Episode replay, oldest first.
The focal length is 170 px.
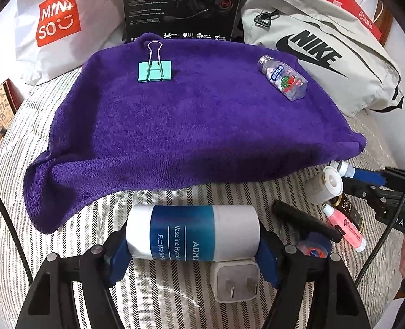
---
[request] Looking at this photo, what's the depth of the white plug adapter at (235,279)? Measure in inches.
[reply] Estimated at 3.0 inches.
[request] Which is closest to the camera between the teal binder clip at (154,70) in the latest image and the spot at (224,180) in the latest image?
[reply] The spot at (224,180) in the latest image, by the look of it.
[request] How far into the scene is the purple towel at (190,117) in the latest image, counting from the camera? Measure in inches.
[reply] 6.4 inches.
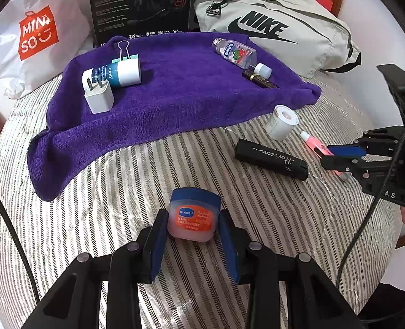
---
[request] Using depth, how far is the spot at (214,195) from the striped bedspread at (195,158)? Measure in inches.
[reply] Roughly 1.8 inches.
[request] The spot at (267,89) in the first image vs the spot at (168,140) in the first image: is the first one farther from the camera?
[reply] yes
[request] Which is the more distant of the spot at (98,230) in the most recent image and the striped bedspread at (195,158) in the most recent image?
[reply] I'd go with the striped bedspread at (195,158) in the most recent image.
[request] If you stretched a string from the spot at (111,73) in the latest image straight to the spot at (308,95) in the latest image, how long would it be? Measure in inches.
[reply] It comes to 10.1 inches.
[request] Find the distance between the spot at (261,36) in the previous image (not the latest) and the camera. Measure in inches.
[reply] 9.7 inches, roughly.
